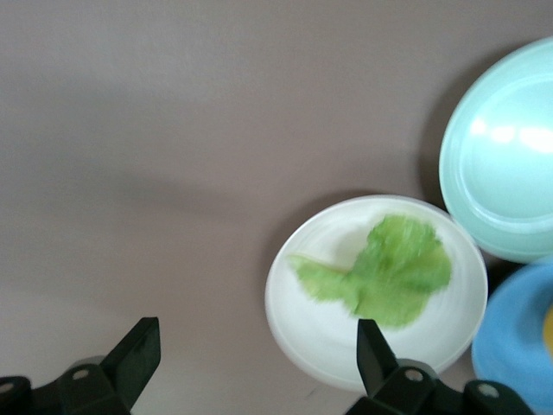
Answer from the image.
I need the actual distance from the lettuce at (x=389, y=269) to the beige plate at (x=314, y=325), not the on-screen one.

approx 4.2 inches

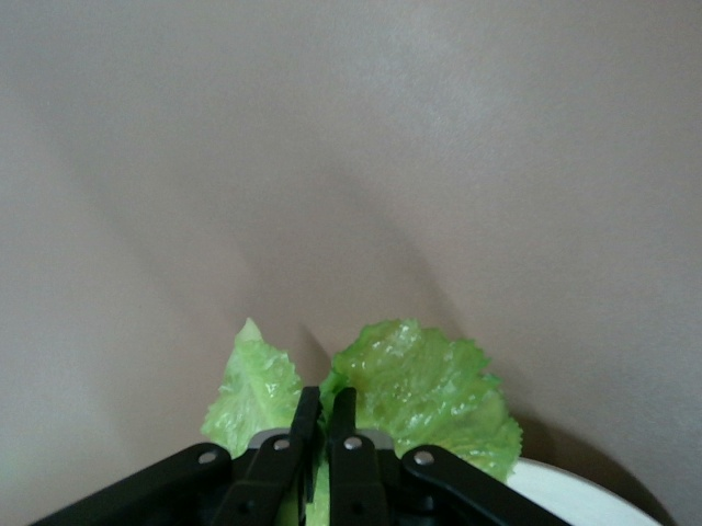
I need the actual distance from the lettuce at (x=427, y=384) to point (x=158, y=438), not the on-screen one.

approx 9.8 inches

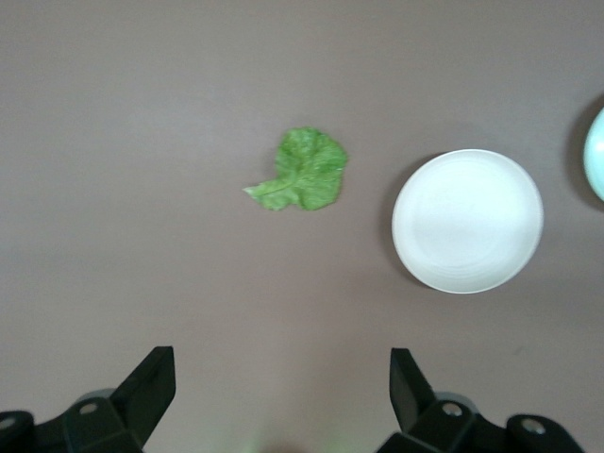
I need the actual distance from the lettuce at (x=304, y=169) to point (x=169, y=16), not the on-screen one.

approx 12.5 inches

